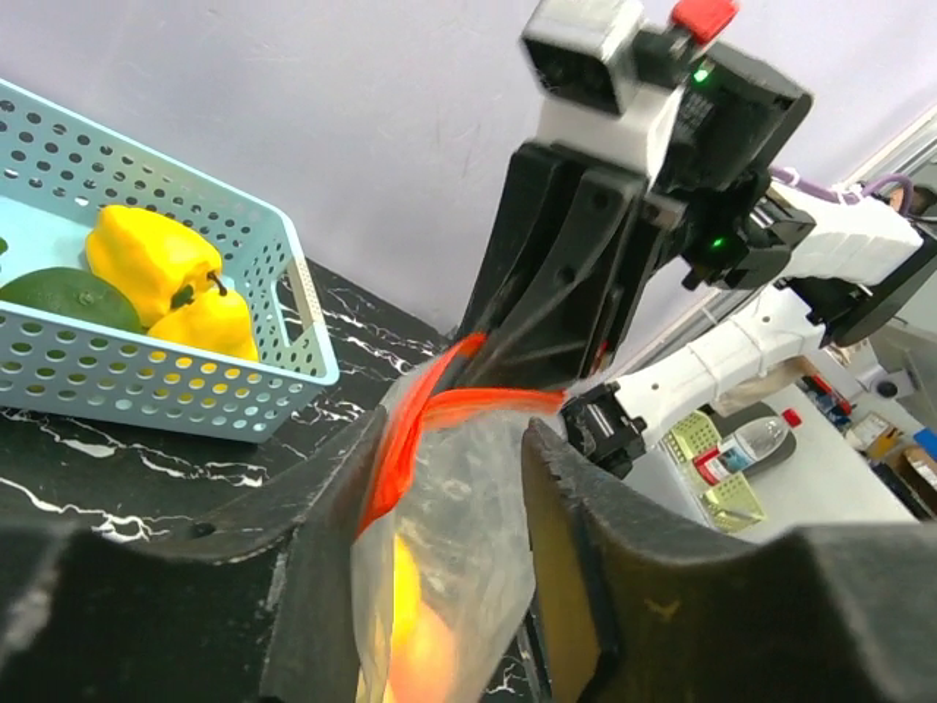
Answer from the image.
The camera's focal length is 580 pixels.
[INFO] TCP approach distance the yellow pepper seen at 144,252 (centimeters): 22
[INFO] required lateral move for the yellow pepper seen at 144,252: left
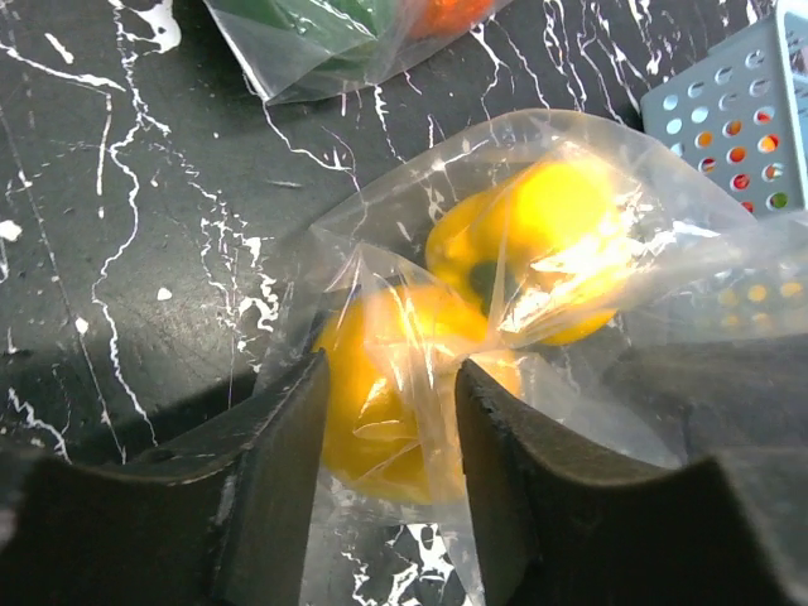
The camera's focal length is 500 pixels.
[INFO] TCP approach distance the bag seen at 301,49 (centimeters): 8
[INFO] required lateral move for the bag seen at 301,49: left
